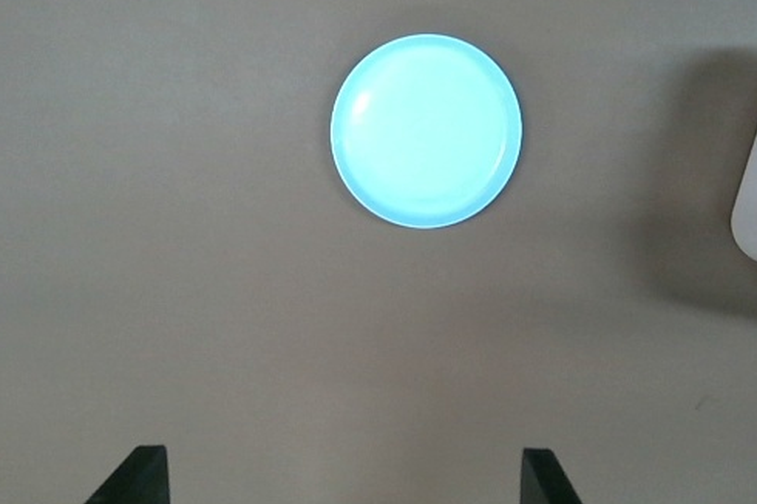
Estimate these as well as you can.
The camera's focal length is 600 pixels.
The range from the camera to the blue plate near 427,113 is 23.3 inches.
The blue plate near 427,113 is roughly 7.3 inches across.
